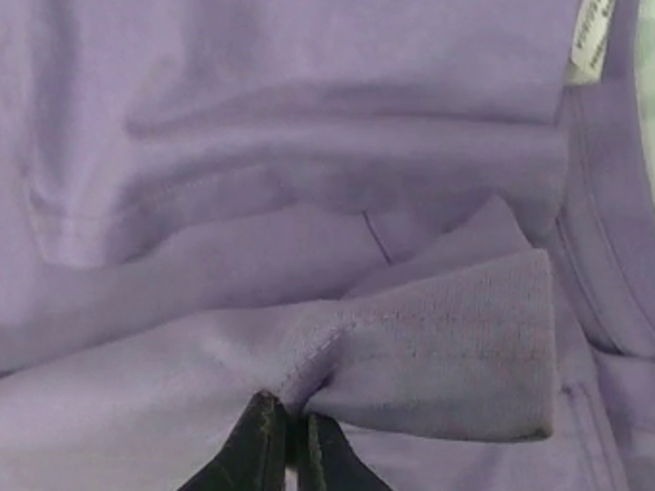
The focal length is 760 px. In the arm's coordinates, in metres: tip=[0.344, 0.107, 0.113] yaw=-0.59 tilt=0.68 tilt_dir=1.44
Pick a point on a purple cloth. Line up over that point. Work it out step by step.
Purple cloth: pixel (280, 64)
Spot straight below the gripper: (402, 297)
Error right in the picture ≈ -0.040 m
Error up in the picture ≈ 0.071 m
Picture right, in the arm's axes = (cos(yaw), sin(yaw)) = (cos(-0.59), sin(-0.59)) = (0.831, -0.556)
Picture up, in the arm's axes = (-sin(yaw), cos(yaw)) = (0.556, 0.831)
Move = error right · picture right + error up · picture up = -0.040 · (0.831, -0.556) + 0.071 · (0.556, 0.831) = (0.006, 0.081) m
Target = tip + move = (0.344, 0.107) + (0.006, 0.081) = (0.350, 0.188) m
Length of the move = √(0.006² + 0.081²) = 0.081 m
Lined up before the move (within 0.02 m)? 0.081 ≥ 0.02, so no
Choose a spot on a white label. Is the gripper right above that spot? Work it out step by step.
White label: pixel (588, 49)
Spot straight below the gripper: (402, 297)
Error right in the picture ≈ 0.049 m
Error up in the picture ≈ 0.074 m
Picture right, in the arm's axes = (cos(yaw), sin(yaw)) = (cos(-0.59), sin(-0.59)) = (0.831, -0.556)
Picture up, in the arm's axes = (-sin(yaw), cos(yaw)) = (0.556, 0.831)
Move = error right · picture right + error up · picture up = 0.049 · (0.831, -0.556) + 0.074 · (0.556, 0.831) = (0.082, 0.034) m
Target = tip + move = (0.344, 0.107) + (0.082, 0.034) = (0.426, 0.141) m
Length of the move = √(0.082² + 0.034²) = 0.089 m
Lined up (within 0.02 m)? 0.089 ≥ 0.02, so no
